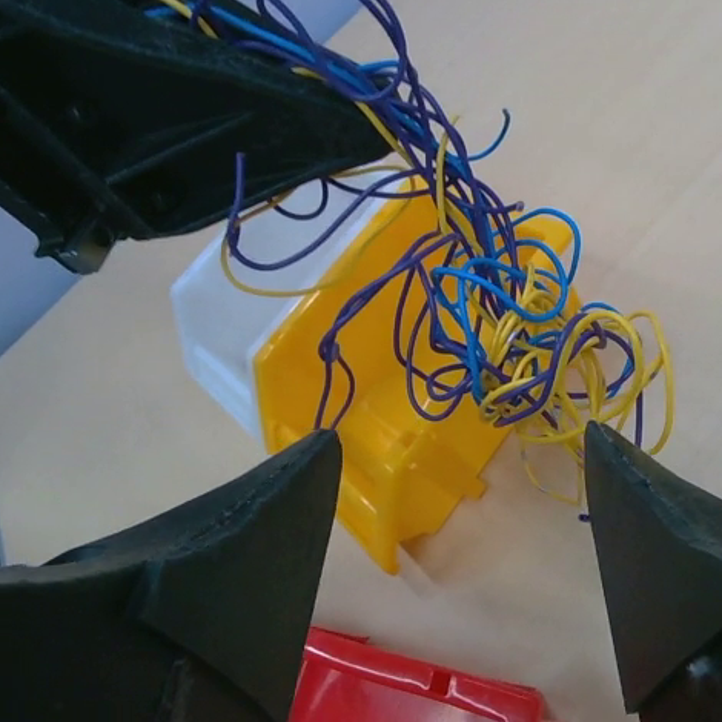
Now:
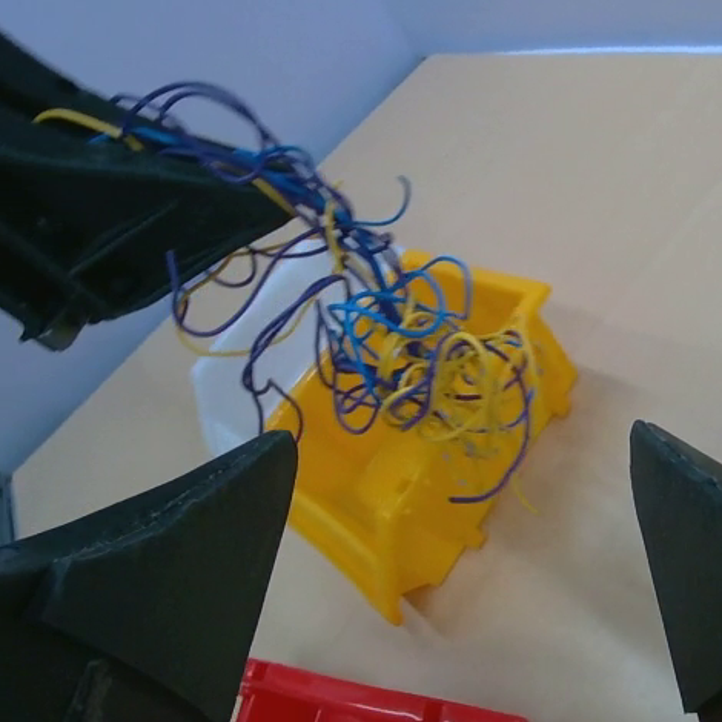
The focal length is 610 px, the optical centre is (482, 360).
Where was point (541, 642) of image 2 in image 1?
[540, 599]
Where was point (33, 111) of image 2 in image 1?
moved
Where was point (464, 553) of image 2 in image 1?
[462, 503]
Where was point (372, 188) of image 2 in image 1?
hidden
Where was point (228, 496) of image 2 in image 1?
on the gripper
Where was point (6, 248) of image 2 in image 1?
moved
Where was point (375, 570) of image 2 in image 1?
[373, 521]
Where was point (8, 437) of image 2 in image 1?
out of view
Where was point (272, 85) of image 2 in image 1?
out of view
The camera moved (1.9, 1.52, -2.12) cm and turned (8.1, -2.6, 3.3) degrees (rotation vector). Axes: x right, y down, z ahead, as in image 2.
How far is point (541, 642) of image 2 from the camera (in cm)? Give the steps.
In image 1: (540, 599)
Lens distortion: small
With the camera's turn undone = (540, 599) rotated by (-8.1, 2.6, -3.3) degrees = (590, 702)
Parallax in y = 702 - 642 = 60 px
Pixels from centre = 702 - 360 = 342 px
Depth = (focal length * move down - pixels from centre * move ahead) / parallax = (610 * 1.52 - 342 * (-2.12)) / 60 = (927.2 - (-725.04)) / 60 = 1652.24 / 60 = 27.5 cm
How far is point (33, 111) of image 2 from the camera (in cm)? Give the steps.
In image 1: it moved, so can't triangulate
Estimated depth ≈ 19.8 cm
